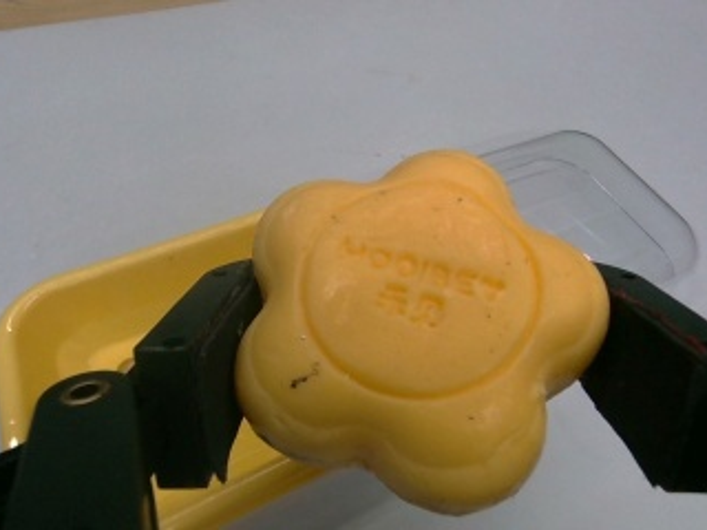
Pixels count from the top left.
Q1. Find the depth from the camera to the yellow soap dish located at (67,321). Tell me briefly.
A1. Estimated at 229 mm.

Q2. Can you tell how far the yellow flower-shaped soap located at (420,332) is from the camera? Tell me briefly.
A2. Roughly 77 mm from the viewpoint.

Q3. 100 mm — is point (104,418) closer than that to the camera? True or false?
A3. True.

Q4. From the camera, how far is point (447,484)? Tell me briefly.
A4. Depth: 72 mm.

